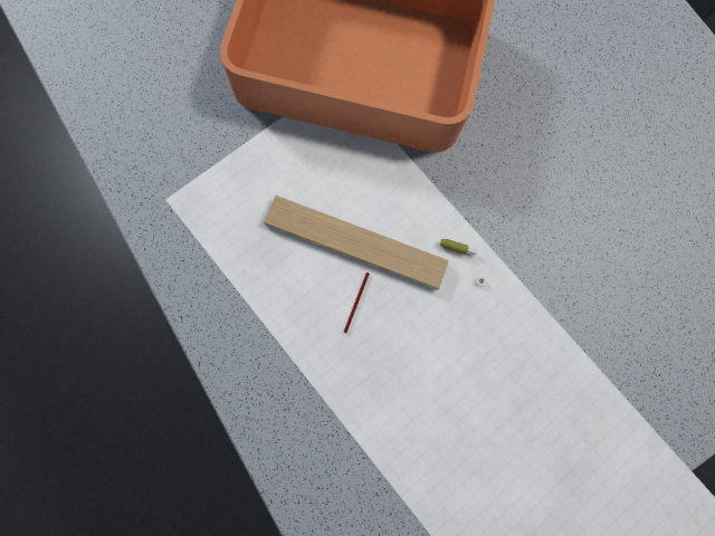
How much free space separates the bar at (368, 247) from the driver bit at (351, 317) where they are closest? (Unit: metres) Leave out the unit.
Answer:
0.010
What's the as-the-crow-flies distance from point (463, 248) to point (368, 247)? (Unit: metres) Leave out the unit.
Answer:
0.105
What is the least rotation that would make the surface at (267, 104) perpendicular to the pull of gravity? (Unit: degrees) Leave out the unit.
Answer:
90
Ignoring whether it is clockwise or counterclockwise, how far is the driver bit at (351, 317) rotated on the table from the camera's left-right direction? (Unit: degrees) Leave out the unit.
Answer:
69
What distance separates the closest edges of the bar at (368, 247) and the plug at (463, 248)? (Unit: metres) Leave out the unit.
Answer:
0.013
